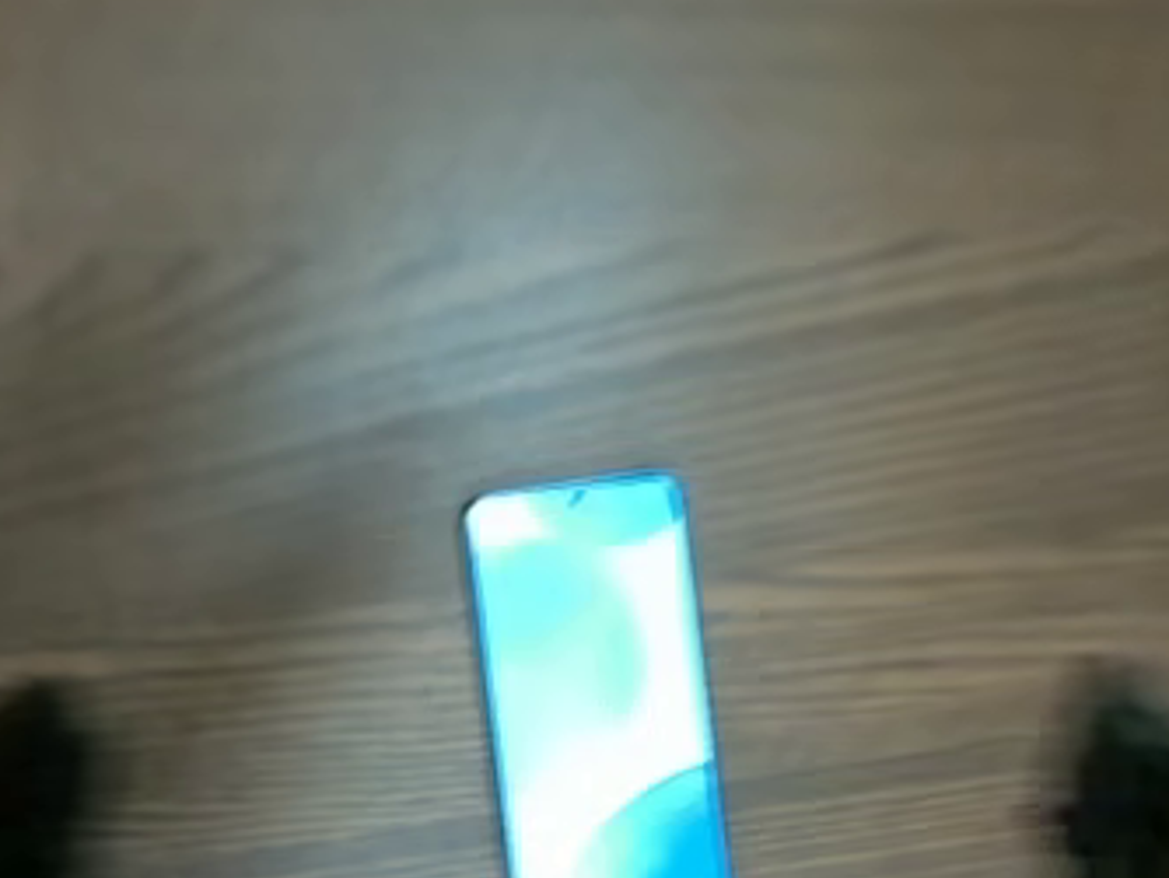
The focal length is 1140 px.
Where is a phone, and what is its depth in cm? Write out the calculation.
Pixel: (579, 547)
Opposite edges: (491, 732), (707, 704)
Span in pixels = √((707 - 491)² + (732 - 704)²) = 218 px
Actual span ≈ 7.4 cm
Distance = focal length × actual span / span in pixels = 1140 × 7.4 / 218 = 38.7 cm
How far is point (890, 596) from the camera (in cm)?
41.9
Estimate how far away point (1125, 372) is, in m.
0.452
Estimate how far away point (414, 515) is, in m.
0.379
